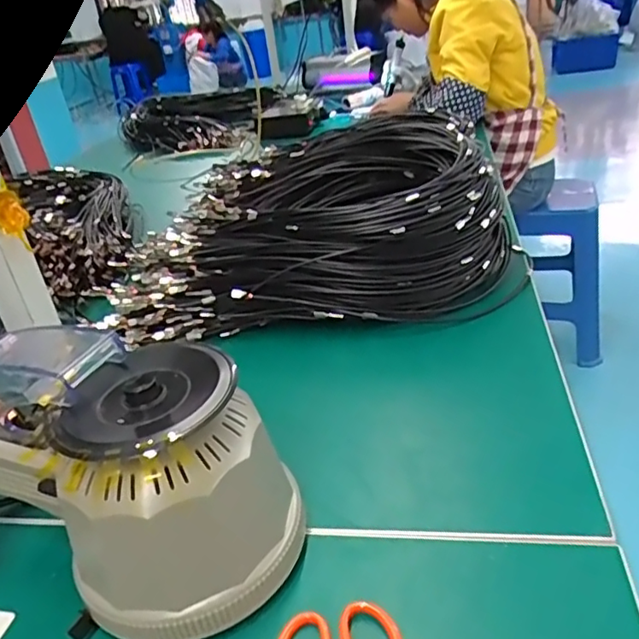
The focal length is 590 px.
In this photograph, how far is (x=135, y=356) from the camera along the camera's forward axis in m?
0.411

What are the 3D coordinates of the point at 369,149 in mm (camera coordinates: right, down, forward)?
(74, -250, 862)

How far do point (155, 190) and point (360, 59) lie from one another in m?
0.948

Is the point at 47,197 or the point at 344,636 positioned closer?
the point at 344,636

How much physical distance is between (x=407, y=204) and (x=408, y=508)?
0.356 meters

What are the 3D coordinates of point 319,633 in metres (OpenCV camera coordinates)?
(0.000, 0.194, 0.362)

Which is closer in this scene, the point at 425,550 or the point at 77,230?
the point at 425,550

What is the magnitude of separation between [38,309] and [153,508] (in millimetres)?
234

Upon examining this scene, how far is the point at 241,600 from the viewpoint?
0.367 meters

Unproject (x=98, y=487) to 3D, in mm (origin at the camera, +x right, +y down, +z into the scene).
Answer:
(-129, 98, 341)

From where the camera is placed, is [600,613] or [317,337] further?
[317,337]

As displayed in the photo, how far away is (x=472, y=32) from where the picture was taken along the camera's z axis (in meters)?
1.378

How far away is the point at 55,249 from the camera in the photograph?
0.928 m

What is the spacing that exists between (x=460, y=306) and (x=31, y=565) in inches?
19.35

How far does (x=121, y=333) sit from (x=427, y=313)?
383 mm

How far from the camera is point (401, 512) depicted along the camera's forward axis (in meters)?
0.435

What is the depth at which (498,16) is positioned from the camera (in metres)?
1.332

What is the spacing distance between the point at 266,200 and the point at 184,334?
0.283 m

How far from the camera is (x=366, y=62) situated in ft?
6.514

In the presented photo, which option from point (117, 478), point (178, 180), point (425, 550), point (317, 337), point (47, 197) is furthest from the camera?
point (178, 180)

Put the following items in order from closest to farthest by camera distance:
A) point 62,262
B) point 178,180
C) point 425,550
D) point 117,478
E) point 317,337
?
point 117,478 < point 425,550 < point 317,337 < point 62,262 < point 178,180

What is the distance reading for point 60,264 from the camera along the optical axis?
2.990ft

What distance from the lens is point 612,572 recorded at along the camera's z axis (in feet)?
1.215
